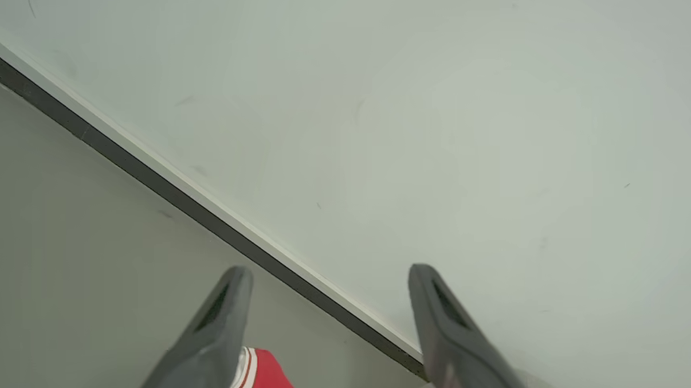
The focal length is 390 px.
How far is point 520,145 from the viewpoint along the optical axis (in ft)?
2.15

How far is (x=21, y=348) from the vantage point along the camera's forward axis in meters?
0.41

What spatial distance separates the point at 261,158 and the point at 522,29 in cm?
43.4

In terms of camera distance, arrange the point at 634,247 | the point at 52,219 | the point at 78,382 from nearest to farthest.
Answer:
the point at 78,382, the point at 52,219, the point at 634,247

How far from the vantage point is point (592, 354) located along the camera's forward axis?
2.931ft

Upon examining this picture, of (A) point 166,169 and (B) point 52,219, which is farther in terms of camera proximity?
(A) point 166,169

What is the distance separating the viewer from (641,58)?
1.912 feet

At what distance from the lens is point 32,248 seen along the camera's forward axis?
1.631 feet

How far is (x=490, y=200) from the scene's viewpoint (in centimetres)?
70.6

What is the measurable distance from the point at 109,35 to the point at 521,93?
624 mm

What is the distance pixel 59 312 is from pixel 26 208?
170 mm

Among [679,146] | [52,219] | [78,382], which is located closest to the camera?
[78,382]

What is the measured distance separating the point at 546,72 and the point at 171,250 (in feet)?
2.16

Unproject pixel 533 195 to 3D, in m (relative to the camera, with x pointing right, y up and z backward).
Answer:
(0.325, -0.004, -0.698)

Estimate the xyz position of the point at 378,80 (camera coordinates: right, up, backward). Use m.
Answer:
(0.049, 0.168, -0.614)

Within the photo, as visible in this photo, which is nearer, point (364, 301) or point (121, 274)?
point (121, 274)

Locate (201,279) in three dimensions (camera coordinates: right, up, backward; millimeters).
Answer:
(-259, -152, -674)

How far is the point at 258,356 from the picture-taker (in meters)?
0.46

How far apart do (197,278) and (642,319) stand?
92.5 centimetres

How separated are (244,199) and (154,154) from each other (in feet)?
0.58

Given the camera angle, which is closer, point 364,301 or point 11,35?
point 11,35

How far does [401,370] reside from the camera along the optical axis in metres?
0.93

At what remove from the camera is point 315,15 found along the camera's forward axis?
573 millimetres
